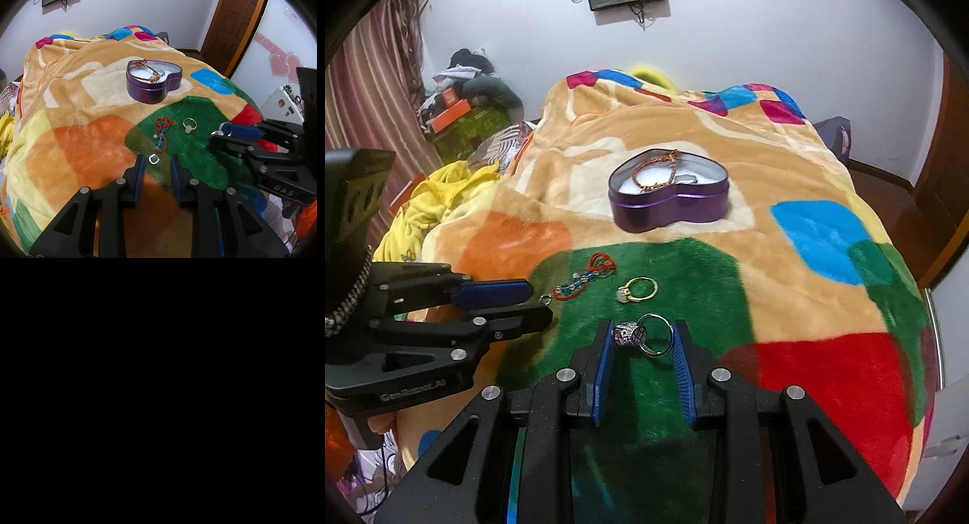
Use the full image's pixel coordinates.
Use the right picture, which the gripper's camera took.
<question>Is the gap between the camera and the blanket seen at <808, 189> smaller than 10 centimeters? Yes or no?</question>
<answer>no</answer>
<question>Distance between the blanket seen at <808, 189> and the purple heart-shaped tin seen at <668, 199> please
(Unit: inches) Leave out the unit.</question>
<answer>6.0</answer>
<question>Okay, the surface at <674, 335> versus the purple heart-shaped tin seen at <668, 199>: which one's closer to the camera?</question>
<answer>surface at <674, 335></answer>
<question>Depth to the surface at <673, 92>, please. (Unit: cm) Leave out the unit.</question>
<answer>66.2</answer>
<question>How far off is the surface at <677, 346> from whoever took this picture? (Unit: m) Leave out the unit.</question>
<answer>0.100</answer>
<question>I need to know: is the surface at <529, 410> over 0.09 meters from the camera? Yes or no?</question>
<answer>no</answer>
